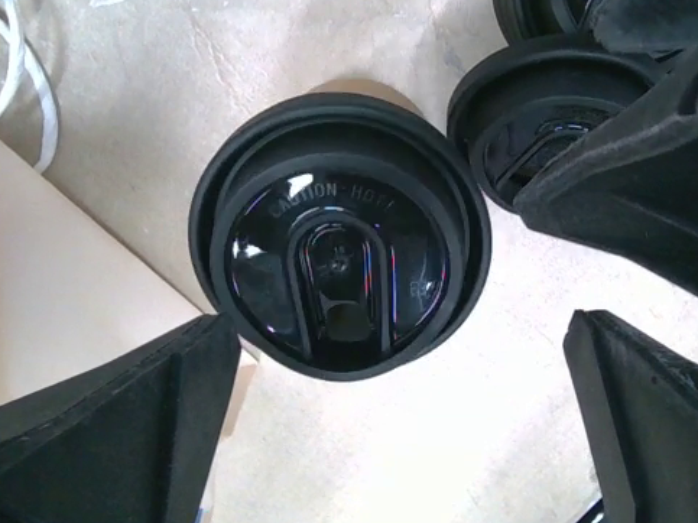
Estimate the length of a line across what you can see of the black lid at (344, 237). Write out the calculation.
True span ~ 8.2 cm
Edge pixels: (238, 131), (444, 337)
Span in pixels = sqrt((444 - 238)**2 + (337 - 131)**2) = 291 px
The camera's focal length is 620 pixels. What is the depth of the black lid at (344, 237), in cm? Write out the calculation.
Depth = focal length * true span / span in pixels = 620 * 8.2 / 291 = 17.5 cm
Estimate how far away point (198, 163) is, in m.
0.262
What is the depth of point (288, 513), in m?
0.341
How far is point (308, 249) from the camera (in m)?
0.166
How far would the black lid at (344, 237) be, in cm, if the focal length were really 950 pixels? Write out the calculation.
Depth = focal length * true span / span in pixels = 950 * 8.2 / 291 = 26.8 cm
